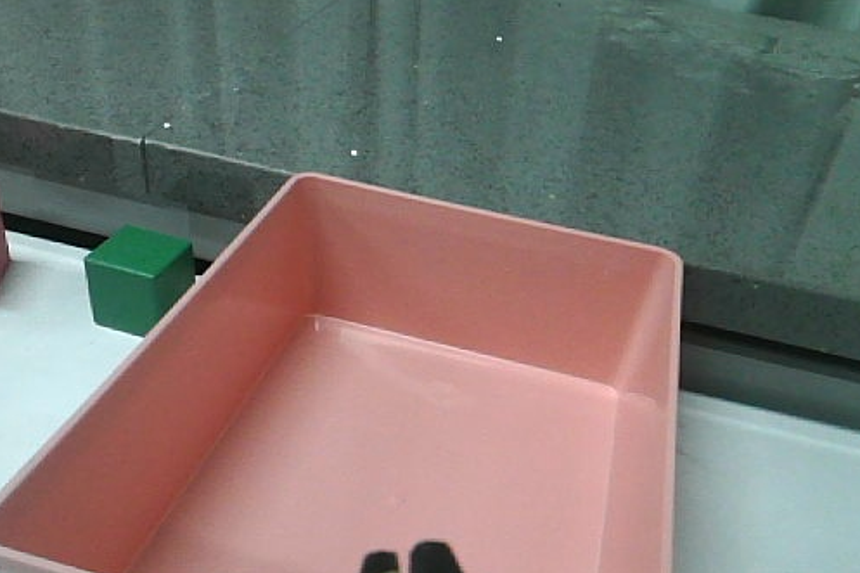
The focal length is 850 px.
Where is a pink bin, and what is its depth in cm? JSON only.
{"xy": [395, 369], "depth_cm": 54.7}
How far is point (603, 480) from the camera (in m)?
0.488
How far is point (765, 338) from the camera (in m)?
0.537
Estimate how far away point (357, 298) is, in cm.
56.7
